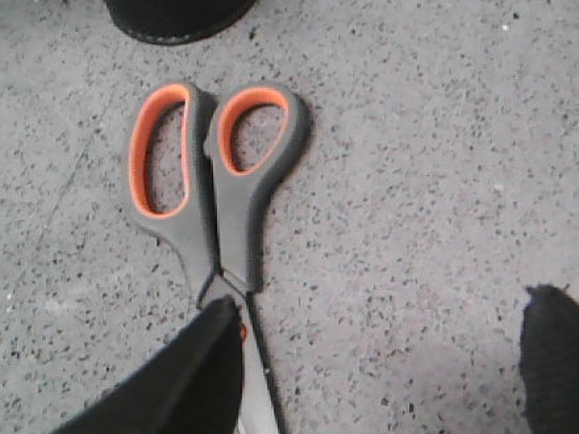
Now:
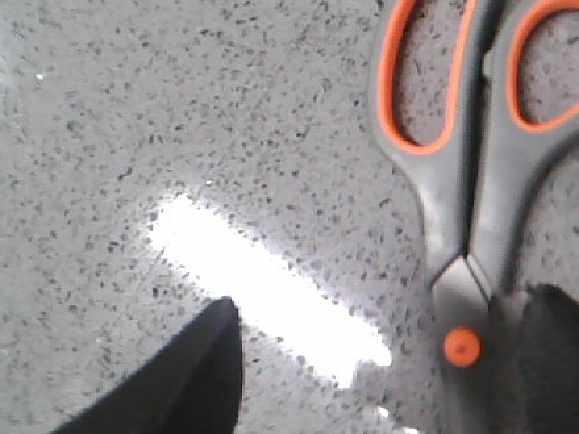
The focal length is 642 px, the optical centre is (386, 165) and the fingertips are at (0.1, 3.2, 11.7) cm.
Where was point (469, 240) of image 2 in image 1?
[221, 261]
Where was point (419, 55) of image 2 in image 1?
[162, 164]
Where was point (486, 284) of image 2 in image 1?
[241, 287]
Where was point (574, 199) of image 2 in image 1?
[290, 213]
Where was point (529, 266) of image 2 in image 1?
[271, 267]
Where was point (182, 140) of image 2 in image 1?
out of view
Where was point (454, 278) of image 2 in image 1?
[215, 290]
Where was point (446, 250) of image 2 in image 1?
[204, 273]
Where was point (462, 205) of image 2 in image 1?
[209, 240]
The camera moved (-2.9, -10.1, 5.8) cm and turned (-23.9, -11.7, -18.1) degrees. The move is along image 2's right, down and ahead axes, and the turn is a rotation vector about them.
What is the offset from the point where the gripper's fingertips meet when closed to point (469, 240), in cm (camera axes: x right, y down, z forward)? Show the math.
Match in image 1: (221, 261)
Lens distortion: small
With the camera's turn undone = (221, 261) rotated by (23.9, 11.7, 18.1) degrees = (373, -43)
Parallax in y = -43 - 240 = -283 px
Pixels from centre = -43 - 165 = -208 px
Depth = (focal length × move down - pixels from centre × move ahead) / parallax = (642 × (-10.1) - (-208) × 5.8) / (-283) = (-6484.2 - (-1206.4)) / (-283) = -5277.8 / (-283) = 18.6 cm
Right of the camera = (x - centre x) × depth / focal length = (469 - 386) × 18.6 / 642 = 2.4 cm
Down from the camera = (y - centre y) × depth / focal length = (240 - 165) × 18.6 / 642 = 2.2 cm
From the fingertips = (right, down, depth) - fingertips = (2.4, 2.2, 18.6) - (0.1, 3.2, 11.7) = (2.3, -1.0, 6.9) cm
Between the fingers? no
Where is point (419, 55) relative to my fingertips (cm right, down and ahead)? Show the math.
Match in image 1: (162, 164)
Lens distortion: small
With the camera's turn undone = (162, 164) rotated by (23.9, 11.7, 18.1) degrees = (340, -166)
Parallax in y = -166 - 55 = -221 px
Pixels from centre = -166 - 165 = -331 px
Depth = (focal length × move down - pixels from centre × move ahead) / parallax = (642 × (-10.1) - (-331) × 5.8) / (-221) = (-6484.2 - (-1919.8)) / (-221) = -4564.4 / (-221) = 20.7 cm
Right of the camera = (x - centre x) × depth / focal length = (419 - 386) × 20.7 / 642 = 1.1 cm
Down from the camera = (y - centre y) × depth / focal length = (55 - 165) × 20.7 / 642 = -3.5 cm
From the fingertips = (right, down, depth) - fingertips = (1.1, -3.5, 20.7) - (0.1, 3.2, 11.7) = (1.0, -6.7, 9.0) cm
Between the fingers? no
